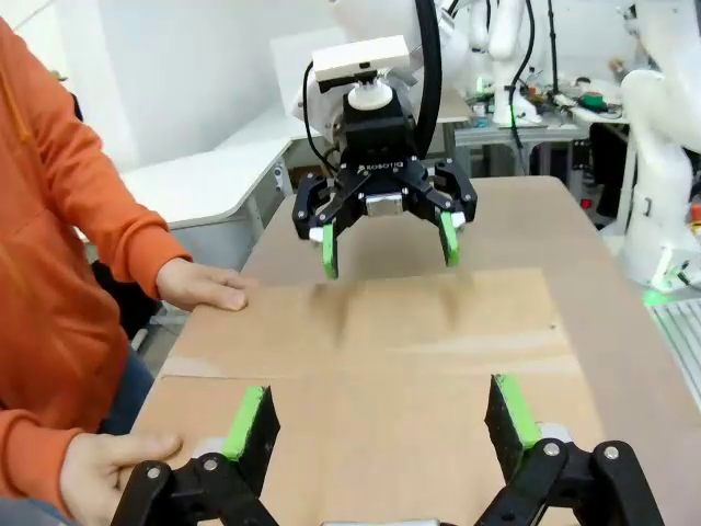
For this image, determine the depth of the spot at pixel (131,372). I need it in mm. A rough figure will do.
538 millimeters
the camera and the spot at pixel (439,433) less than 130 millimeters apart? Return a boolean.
false
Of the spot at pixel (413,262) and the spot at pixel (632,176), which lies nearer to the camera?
the spot at pixel (413,262)
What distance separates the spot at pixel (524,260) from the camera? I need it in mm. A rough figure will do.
533 millimeters
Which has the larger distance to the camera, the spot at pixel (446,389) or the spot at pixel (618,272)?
the spot at pixel (618,272)
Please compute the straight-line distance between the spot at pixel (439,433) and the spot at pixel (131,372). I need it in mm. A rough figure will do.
507 millimeters
